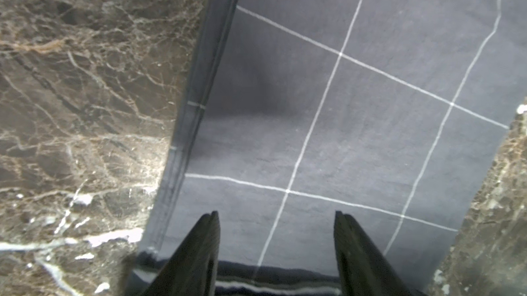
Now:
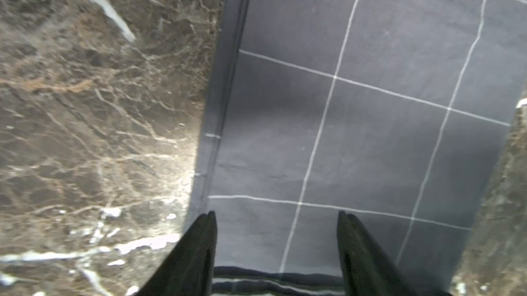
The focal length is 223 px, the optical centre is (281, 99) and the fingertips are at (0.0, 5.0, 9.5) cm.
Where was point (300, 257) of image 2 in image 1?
[281, 250]
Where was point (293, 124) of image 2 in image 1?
[289, 102]
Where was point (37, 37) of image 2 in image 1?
out of view
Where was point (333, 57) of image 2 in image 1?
[341, 31]
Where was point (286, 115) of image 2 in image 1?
[282, 91]
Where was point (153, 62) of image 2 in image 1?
[142, 26]
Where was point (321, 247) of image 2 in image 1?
[306, 240]
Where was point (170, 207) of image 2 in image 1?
[152, 196]
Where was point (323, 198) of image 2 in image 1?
[313, 188]
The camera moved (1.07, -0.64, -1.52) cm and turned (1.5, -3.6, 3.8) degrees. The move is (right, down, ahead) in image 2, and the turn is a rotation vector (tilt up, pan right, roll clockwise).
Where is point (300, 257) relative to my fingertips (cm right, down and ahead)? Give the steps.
Match in image 1: (281, 250)
Lens distortion: small
Corrected for the turn = (281, 250) rotated by (-1.5, 3.6, -3.8) degrees = (306, 258)
Disparity in x = 306 - 300 = 6 px, too small to triangulate
Depth: about 16.9 cm
Right of the camera: about 1.4 cm
Down from the camera: about 11.2 cm
From the fingertips = (right, down, depth) - fingertips = (1.4, 11.2, 16.9) - (0.0, 5.0, 9.5) = (1.4, 6.2, 7.4) cm
Between the fingers? no
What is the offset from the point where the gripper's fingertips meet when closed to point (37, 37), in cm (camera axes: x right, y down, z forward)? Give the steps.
Match in image 1: out of view, so can't triangulate
Depth: about 11.9 cm
Right of the camera: about -13.1 cm
Down from the camera: about -3.1 cm
From the fingertips = (right, down, depth) - fingertips = (-13.1, -3.1, 11.9) - (0.0, 5.0, 9.5) = (-13.1, -8.1, 2.4) cm
Between the fingers? no
